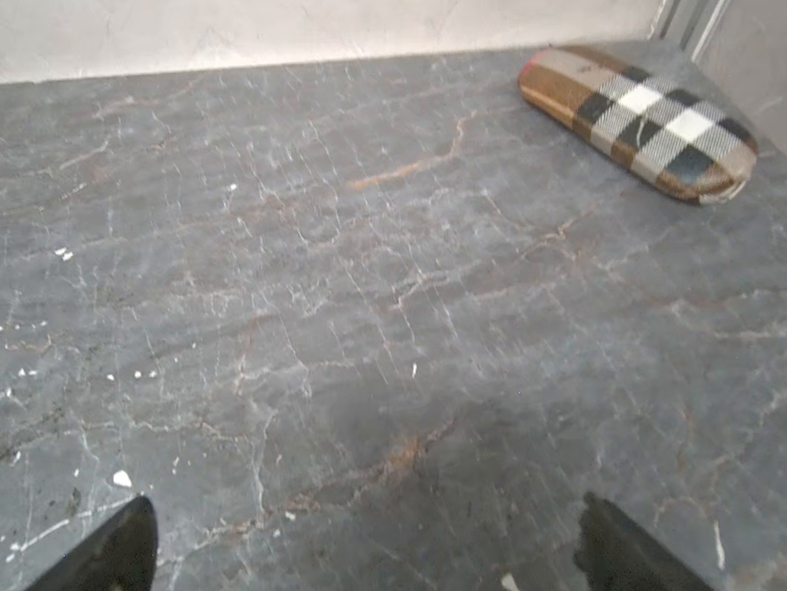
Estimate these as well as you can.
> Sanity check: how long is the plaid case really in centimetres? Return JSON.
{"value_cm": 15.8}
> the depth at the plaid case in centimetres? Return JSON.
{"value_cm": 26.2}
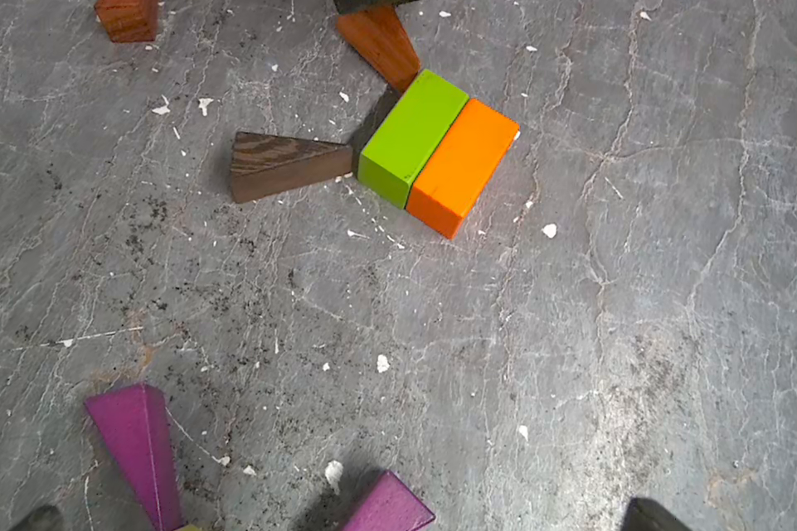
> Sanity check: how long is the orange brick really in centimetres? Return JSON.
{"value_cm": 6.5}
> the depth at the dark brown wedge in centimetres? Return JSON.
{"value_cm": 27.5}
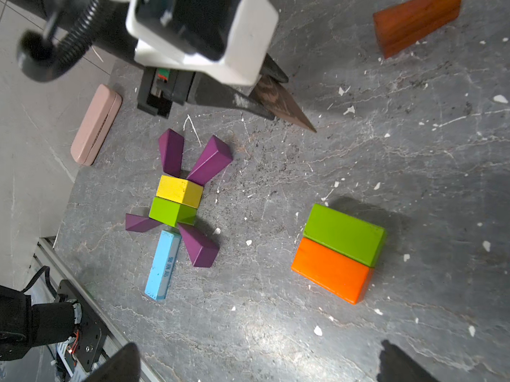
> Sanity check: how long is the orange block really in centimetres? Return JSON.
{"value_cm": 6.3}
> the depth at the orange block in centimetres? Return JSON.
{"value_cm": 20.1}
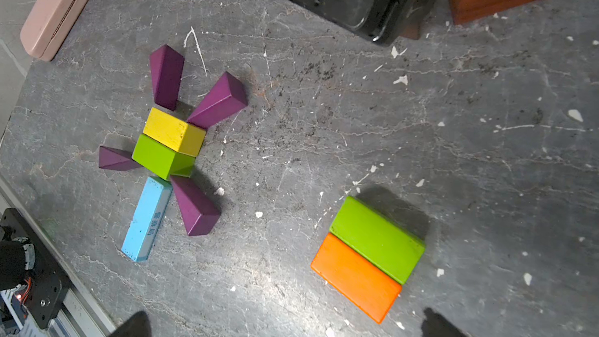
> Sanity check: how long is the yellow brick @ column 174, row 132 really in centimetres? Return JSON.
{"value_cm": 6.5}
> the depth at the orange brick @ column 354, row 277 in centimetres? Return JSON.
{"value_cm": 19.3}
